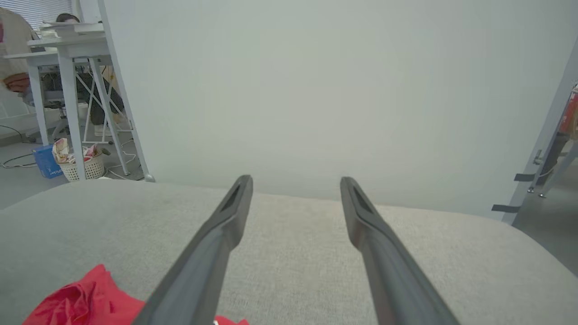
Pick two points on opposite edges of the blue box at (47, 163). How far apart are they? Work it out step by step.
Actual size ≈ 22.5 cm
Endpoints: (41, 146), (53, 177)
Size in pixels = √((53 - 41)² + (177 - 146)²) = 33 px
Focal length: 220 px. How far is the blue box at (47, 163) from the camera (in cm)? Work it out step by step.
Depth = focal length · actual size / size in pixels = 220 · 22.5 / 33 = 150.0 cm
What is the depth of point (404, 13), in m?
0.47
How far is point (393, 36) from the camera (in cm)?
49.3
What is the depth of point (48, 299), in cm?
20.8
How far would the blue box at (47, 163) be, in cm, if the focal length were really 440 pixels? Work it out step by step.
Depth = focal length · actual size / size in pixels = 440 · 22.5 / 33 = 300.0 cm
